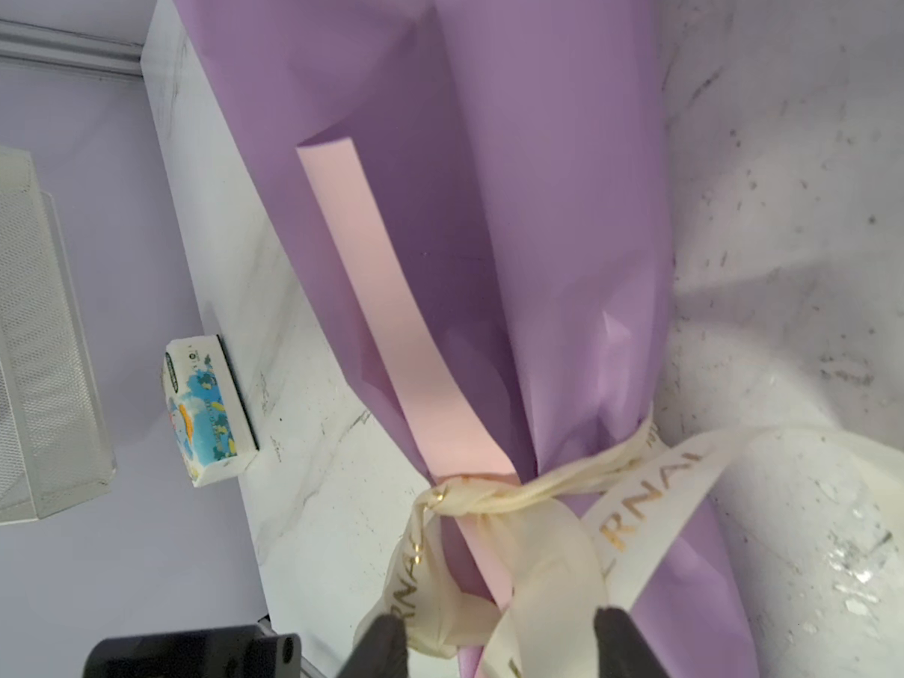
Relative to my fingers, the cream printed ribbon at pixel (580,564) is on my right.
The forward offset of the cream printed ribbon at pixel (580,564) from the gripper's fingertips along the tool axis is 0.029 meters.
